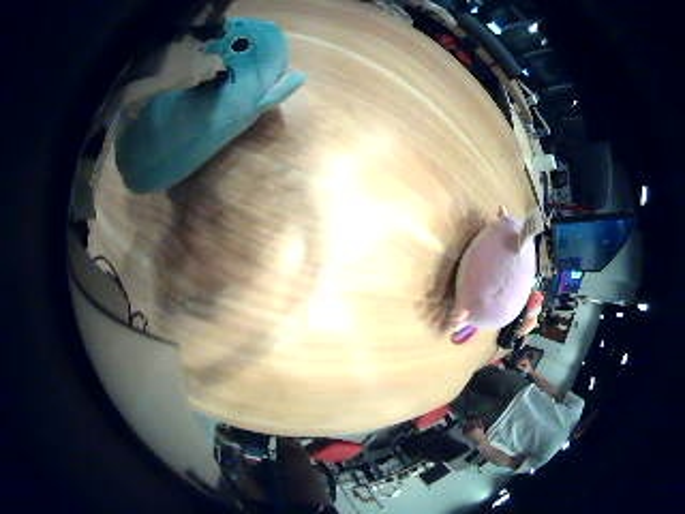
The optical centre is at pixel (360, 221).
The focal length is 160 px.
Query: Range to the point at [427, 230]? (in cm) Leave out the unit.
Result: 15.5
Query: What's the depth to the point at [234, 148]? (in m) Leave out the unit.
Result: 0.089
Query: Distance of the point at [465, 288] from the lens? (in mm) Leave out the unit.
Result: 134
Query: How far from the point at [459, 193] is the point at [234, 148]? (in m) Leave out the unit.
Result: 0.229
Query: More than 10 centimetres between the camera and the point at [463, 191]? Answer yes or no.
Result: Yes.
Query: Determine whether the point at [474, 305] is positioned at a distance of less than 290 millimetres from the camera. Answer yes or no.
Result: Yes.
